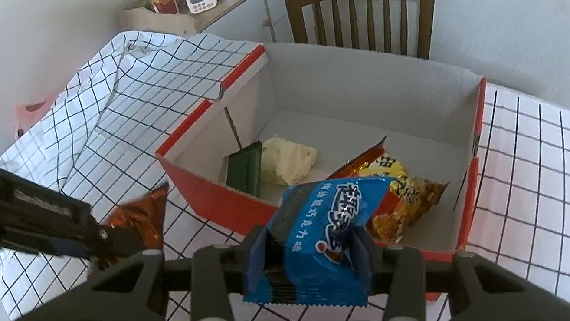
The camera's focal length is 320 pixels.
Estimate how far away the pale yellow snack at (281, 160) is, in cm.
37.3
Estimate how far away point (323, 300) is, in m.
0.12
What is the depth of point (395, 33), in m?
0.97
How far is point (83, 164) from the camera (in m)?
0.47
